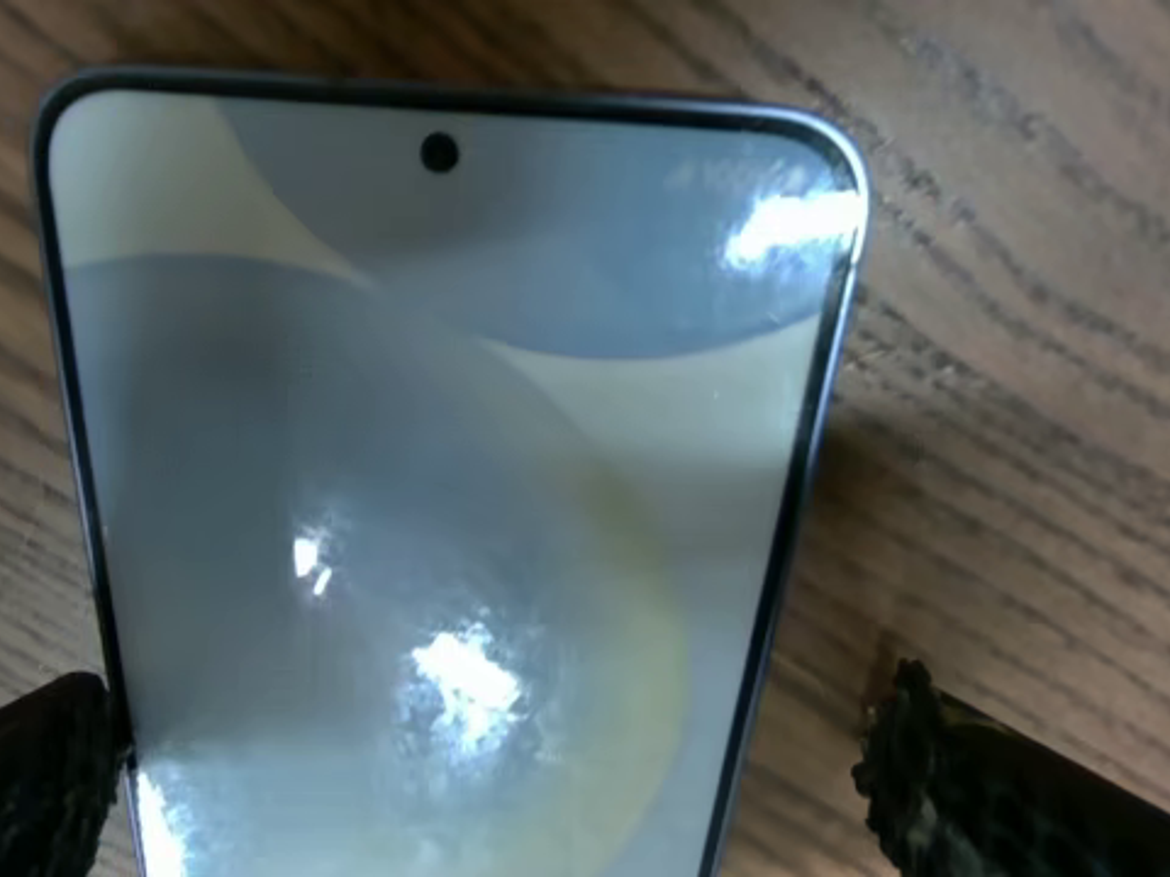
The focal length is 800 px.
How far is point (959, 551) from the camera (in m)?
0.10
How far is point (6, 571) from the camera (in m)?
0.10
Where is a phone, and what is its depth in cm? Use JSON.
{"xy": [449, 313], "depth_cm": 8.0}
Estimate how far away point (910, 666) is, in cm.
9.9
